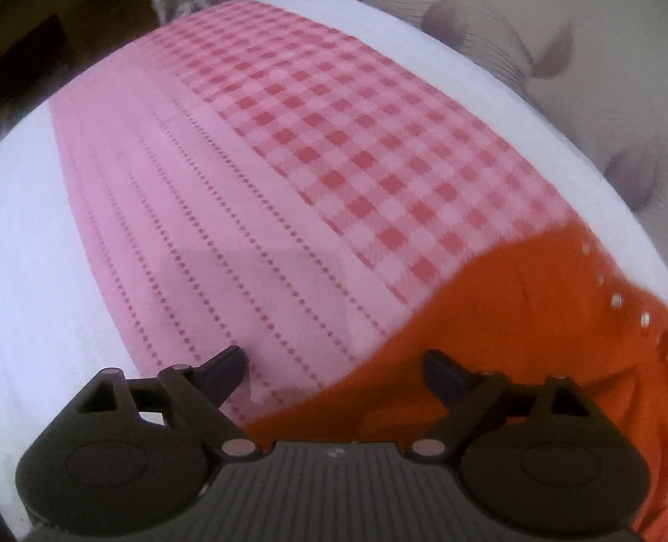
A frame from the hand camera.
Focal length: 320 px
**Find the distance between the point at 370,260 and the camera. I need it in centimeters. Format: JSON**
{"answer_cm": 17.0}

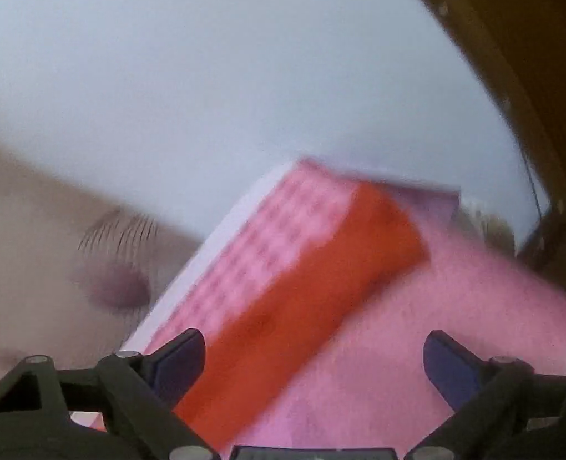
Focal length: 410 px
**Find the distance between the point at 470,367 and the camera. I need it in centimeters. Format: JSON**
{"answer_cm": 9.2}

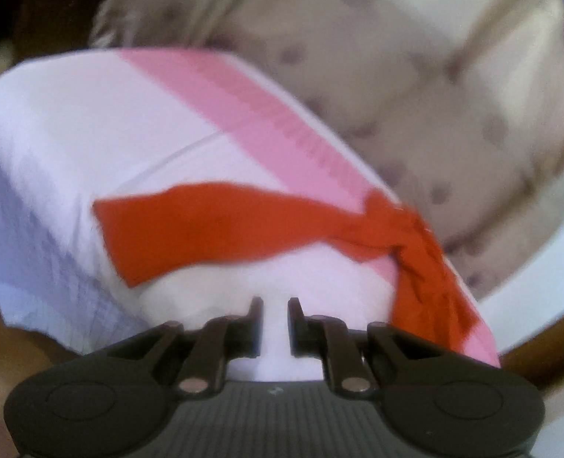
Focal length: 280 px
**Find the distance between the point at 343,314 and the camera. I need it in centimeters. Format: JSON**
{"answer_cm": 30.4}

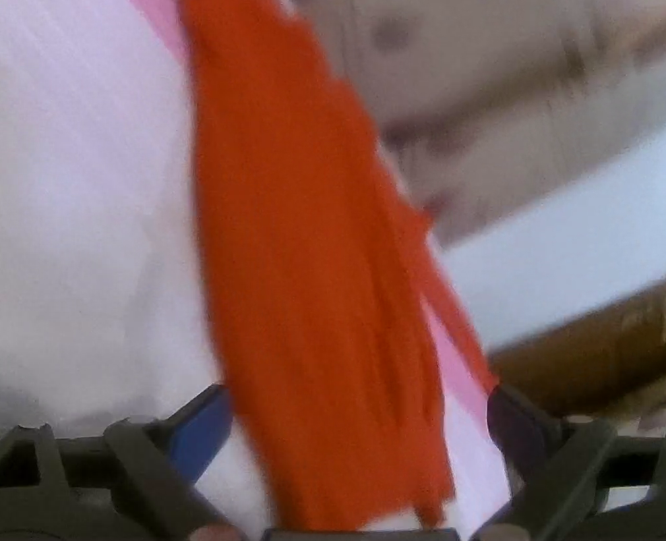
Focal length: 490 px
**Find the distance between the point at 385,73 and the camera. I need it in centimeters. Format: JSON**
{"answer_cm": 63.9}

